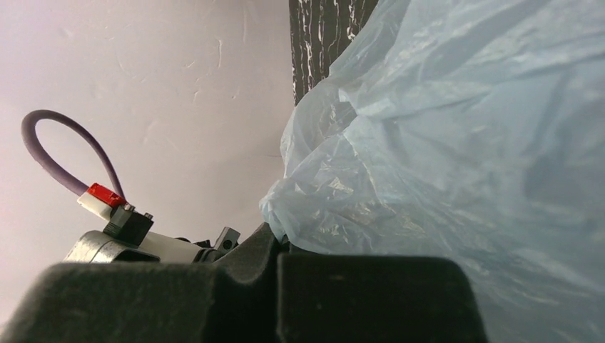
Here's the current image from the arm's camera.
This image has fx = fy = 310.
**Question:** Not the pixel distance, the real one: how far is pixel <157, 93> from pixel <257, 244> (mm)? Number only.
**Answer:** 658

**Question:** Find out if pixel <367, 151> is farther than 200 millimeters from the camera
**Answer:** No

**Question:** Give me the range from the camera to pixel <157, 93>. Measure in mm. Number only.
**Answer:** 649

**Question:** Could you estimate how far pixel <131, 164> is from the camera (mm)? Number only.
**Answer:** 679

